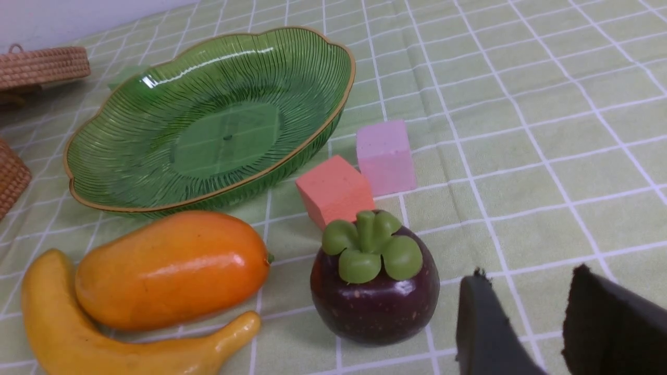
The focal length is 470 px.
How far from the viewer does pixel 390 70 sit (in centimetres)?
44.7

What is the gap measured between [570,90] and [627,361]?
31.3cm

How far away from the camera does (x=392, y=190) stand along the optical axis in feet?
1.07

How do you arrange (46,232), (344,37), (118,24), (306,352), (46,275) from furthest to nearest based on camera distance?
1. (118,24)
2. (344,37)
3. (46,232)
4. (46,275)
5. (306,352)

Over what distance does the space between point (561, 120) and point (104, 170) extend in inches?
14.40

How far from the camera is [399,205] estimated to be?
31.9cm

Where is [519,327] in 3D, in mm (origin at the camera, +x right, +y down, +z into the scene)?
(88, 66, 238)

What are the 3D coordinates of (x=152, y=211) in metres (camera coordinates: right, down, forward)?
(-0.129, 0.010, 0.320)

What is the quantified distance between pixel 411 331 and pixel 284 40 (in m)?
0.34

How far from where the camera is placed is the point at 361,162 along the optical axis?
0.31m

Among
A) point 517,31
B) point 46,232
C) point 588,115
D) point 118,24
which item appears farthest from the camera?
point 118,24

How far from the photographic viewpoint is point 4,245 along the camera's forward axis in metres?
0.40

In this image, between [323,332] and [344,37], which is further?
[344,37]

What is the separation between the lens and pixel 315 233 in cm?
31.9

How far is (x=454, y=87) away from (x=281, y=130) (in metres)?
0.15

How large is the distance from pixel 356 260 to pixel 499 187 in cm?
14.1

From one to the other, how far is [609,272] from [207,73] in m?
0.40

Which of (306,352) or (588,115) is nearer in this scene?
(306,352)

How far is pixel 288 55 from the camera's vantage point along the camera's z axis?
466 millimetres

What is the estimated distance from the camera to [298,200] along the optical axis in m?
0.35

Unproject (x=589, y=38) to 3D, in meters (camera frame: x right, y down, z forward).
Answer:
(0.207, -0.133, 0.400)

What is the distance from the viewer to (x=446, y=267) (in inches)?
10.77

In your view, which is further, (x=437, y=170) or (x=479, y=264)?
(x=437, y=170)
